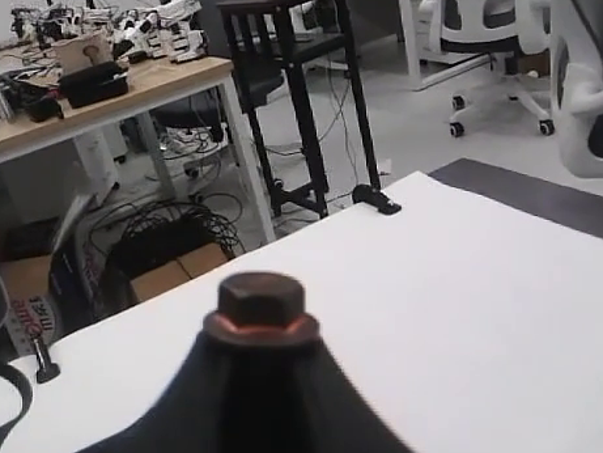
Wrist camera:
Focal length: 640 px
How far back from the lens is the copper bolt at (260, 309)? ~0.11 m
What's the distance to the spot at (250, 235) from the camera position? ~2.36 m
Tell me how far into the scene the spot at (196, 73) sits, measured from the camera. ~1.70 m
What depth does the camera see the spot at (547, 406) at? ~0.45 m
